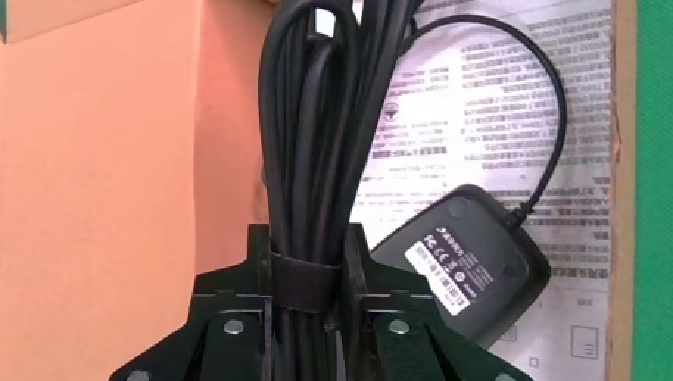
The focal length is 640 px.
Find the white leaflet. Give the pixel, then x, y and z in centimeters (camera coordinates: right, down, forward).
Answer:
[516, 78], at (6.5, -4.1, 24.8)

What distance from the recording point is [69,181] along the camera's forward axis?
0.359 meters

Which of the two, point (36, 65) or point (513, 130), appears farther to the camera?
point (36, 65)

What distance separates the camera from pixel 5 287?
0.392m

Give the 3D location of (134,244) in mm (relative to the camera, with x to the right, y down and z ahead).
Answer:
(-106, 28, 325)

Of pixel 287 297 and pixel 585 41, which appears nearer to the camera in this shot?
pixel 287 297

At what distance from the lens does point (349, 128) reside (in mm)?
150

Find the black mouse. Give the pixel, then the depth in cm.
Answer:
(466, 262), 23.5 cm

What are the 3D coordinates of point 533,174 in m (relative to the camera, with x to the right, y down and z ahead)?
(0.071, -0.005, 0.243)

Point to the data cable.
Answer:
[339, 50]

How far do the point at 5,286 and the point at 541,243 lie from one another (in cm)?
32.8

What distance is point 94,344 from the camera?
0.344 metres

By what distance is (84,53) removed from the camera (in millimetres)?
354

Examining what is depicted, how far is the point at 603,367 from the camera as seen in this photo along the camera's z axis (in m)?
0.226

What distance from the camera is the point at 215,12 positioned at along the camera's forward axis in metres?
0.303

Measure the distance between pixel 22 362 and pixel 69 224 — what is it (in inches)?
3.91

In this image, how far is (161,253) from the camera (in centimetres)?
31.4

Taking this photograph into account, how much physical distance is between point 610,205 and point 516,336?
0.063 metres

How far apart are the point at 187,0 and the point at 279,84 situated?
6.97 inches

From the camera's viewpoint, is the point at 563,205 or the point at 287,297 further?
the point at 563,205
